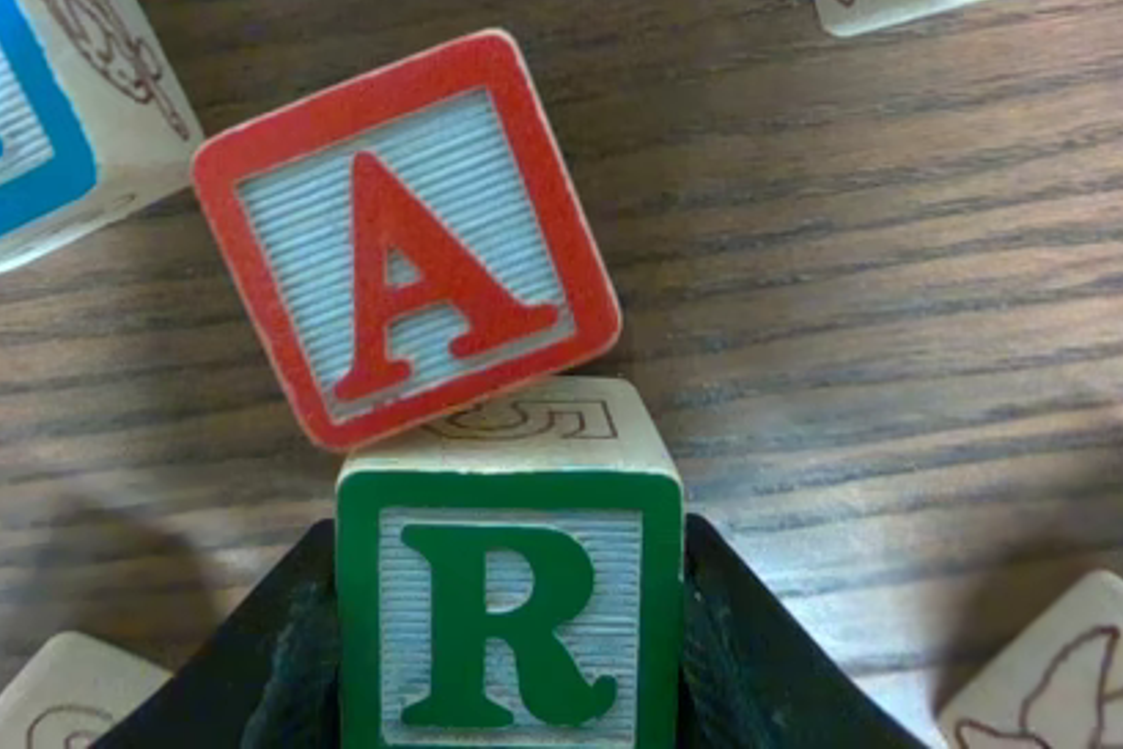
Tell me if the red-framed cube is wider than 15 mm. (Y/N)
Answer:
Y.
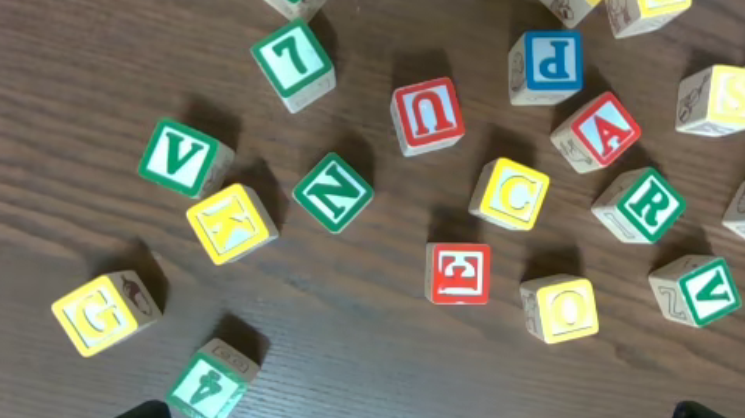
Tell me if the pale yellow-faced cube seen at x=559, y=297 is wider than 20 mm. (Y/N)
Answer:
Y.
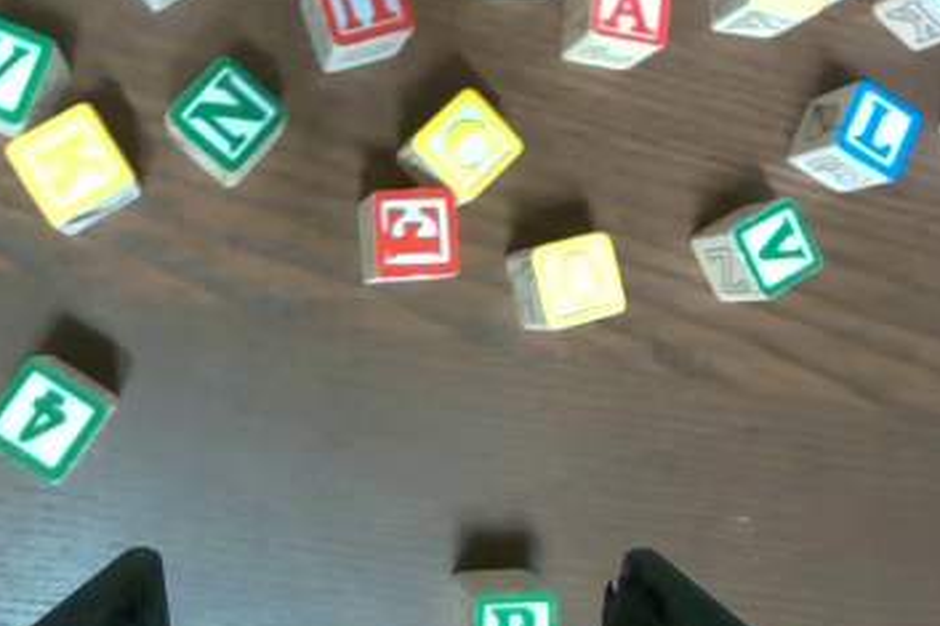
Tell me if the yellow cube seen at x=467, y=145 is wider than 76 mm. (Y/N)
Answer:
N.
